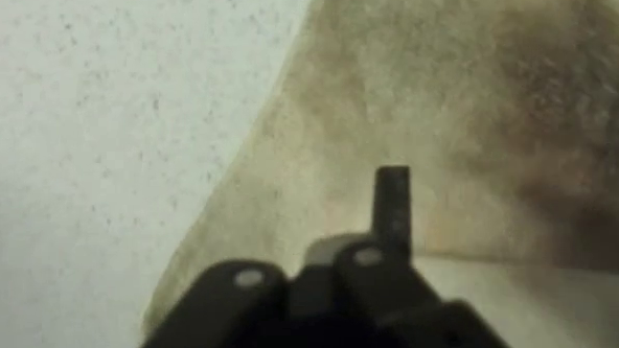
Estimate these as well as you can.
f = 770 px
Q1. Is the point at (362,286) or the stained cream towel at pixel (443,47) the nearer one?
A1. point at (362,286)

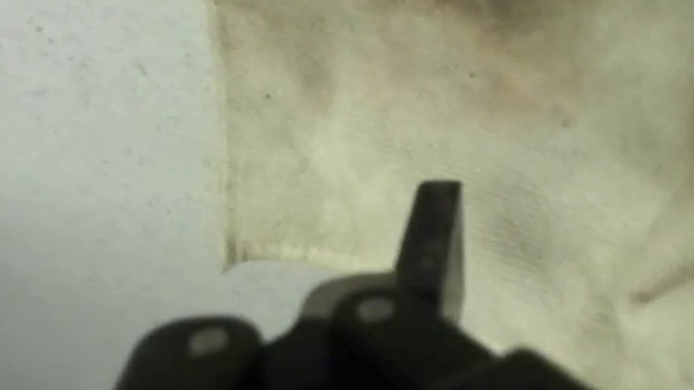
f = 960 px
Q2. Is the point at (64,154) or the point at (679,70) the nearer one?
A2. point at (679,70)

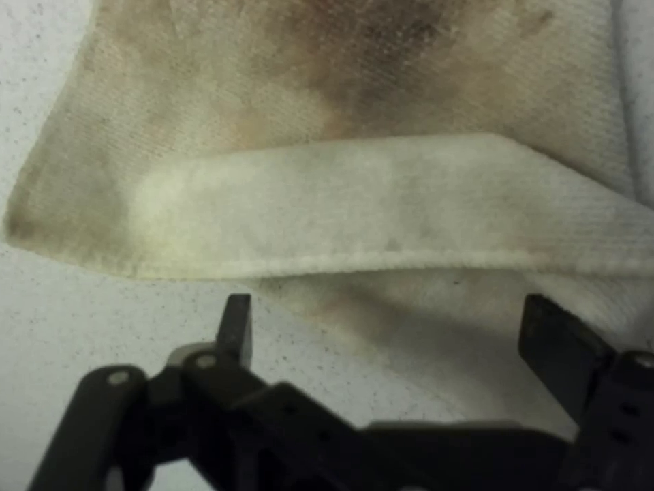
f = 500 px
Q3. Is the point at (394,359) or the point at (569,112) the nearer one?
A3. point at (569,112)

